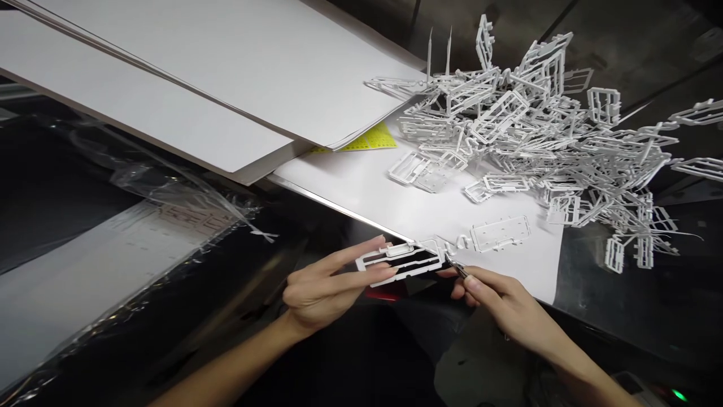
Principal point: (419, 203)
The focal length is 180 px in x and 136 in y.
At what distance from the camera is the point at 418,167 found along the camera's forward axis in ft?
1.004

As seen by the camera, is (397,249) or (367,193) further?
(367,193)

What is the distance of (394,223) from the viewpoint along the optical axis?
0.850 feet

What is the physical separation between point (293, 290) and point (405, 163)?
0.254 meters

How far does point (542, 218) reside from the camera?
0.367m

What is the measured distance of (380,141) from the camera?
31.1 centimetres

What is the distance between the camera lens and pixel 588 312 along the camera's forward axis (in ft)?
1.023

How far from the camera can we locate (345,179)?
0.877 feet

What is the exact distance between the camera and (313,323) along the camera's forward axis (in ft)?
0.573

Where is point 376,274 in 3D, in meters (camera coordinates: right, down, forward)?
(-0.041, 0.089, 0.170)

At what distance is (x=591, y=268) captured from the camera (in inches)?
14.26

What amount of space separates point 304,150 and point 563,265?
1.682 feet

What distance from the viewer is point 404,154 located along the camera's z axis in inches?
12.26

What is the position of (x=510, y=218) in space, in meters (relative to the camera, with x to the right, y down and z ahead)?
(0.115, 0.026, 0.227)

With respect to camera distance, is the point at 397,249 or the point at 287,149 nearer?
the point at 397,249

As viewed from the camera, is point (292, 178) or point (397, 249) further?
point (292, 178)

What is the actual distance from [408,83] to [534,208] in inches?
15.18

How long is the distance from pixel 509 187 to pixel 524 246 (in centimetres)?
14.4

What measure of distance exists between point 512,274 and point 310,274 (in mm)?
289

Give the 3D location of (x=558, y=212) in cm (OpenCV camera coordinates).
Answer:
(27.1, 2.4, 35.2)

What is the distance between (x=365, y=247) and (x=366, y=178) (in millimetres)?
154
